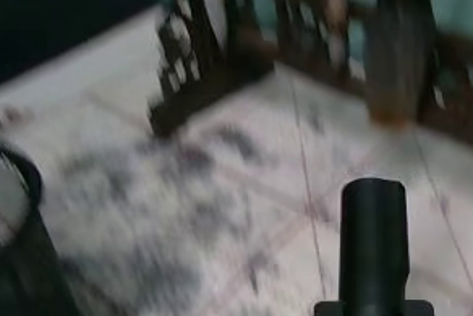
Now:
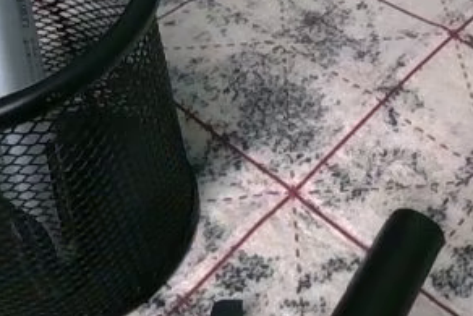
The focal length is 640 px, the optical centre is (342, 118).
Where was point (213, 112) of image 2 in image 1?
[116, 289]
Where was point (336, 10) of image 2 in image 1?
[222, 199]
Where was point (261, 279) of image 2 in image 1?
out of view
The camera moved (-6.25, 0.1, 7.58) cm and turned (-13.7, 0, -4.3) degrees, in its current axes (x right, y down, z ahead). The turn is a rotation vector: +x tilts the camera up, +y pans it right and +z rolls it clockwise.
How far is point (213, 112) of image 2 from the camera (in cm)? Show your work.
In image 1: (116, 289)
Lens distortion: small
With the camera's turn undone = (116, 289) rotated by (13.7, 0, 4.3) degrees = (117, 116)
Shift in x = 117 - 213 = -96 px
Pixels from centre = 117 - 342 = -225 px
Depth = (focal length * move right - pixels from centre * move ahead) / shift = (640 * (-6.25) - (-225) * 7.58) / (-96) = (-4000 - (-1705.5)) / (-96) = -2294.5 / (-96) = 23.9 cm
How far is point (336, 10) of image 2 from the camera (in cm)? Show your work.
In image 1: (222, 199)
Lens distortion: small
With the camera's turn undone = (222, 199) rotated by (13.7, 0, 4.3) degrees = (222, 36)
Shift in x = 222 - 336 = -114 px
Pixels from centre = 222 - 342 = -120 px
Depth = (focal length * move right - pixels from centre * move ahead) / shift = (640 * (-6.25) - (-120) * 7.58) / (-114) = (-4000 - (-909.6)) / (-114) = -3090.4 / (-114) = 27.1 cm
